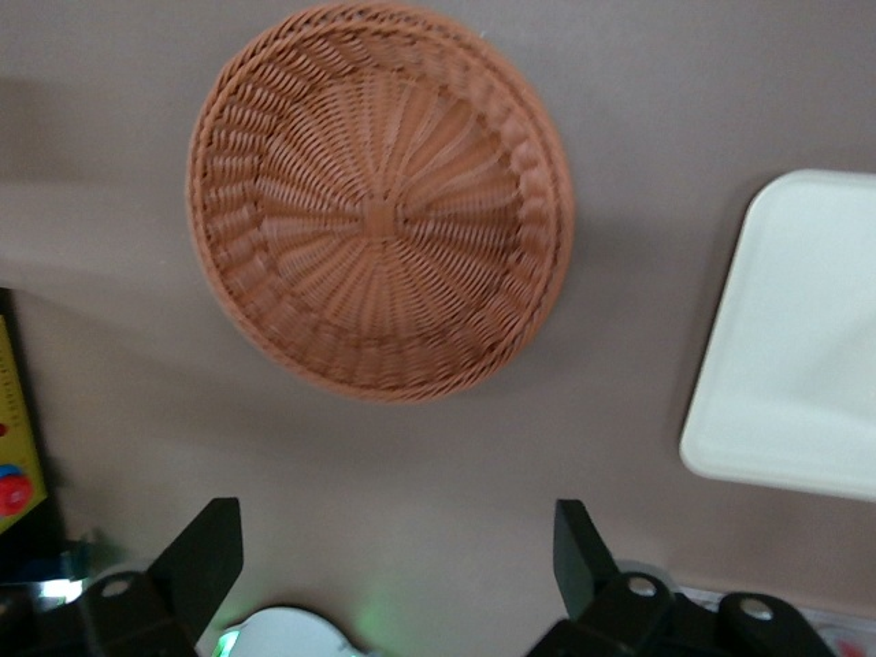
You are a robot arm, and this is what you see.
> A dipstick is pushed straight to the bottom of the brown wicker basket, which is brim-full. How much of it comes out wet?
0.05 m
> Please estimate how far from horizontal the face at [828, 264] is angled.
0°
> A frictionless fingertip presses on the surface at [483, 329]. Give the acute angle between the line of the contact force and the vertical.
60°
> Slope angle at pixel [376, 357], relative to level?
52°
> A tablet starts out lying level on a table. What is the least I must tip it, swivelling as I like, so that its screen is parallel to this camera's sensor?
24°
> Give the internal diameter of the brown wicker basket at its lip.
0.27 m
